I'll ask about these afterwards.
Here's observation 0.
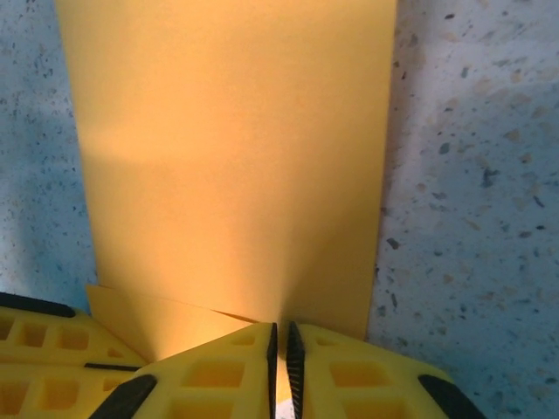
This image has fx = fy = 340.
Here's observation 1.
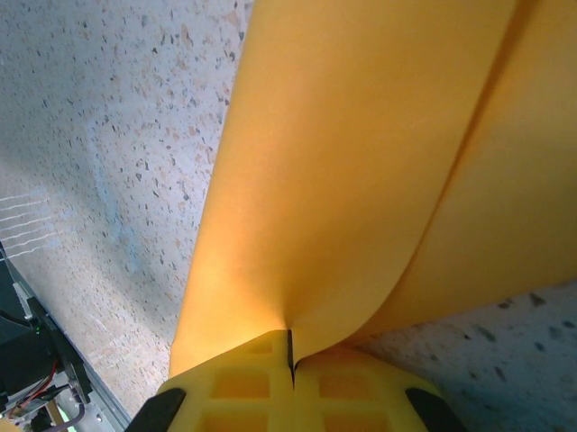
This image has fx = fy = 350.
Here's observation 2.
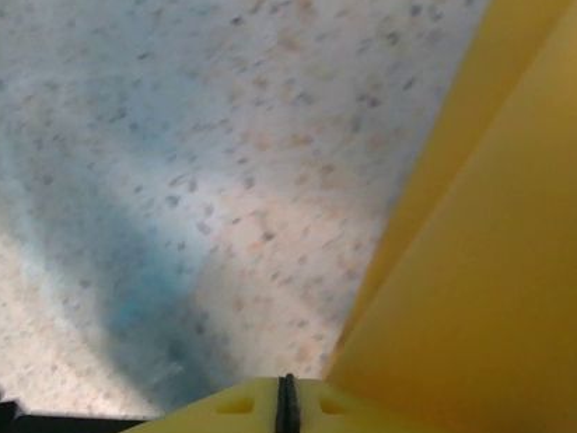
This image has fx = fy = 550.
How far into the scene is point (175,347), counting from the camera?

Approx. 15.5cm

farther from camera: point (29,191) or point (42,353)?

Point (42,353)

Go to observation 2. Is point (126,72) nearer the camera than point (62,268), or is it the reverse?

Point (126,72)

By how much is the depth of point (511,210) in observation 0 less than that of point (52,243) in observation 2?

12.9cm

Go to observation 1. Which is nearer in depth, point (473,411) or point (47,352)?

Point (473,411)

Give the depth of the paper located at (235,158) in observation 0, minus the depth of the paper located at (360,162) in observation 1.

3.1cm

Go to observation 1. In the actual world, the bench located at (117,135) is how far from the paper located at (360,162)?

Approx. 10.7cm

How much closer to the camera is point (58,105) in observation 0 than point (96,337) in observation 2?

6.1cm

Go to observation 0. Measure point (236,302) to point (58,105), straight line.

Approx. 10.4cm

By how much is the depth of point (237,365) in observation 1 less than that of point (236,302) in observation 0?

3.0cm

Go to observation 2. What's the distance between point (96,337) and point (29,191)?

Approx. 5.8cm

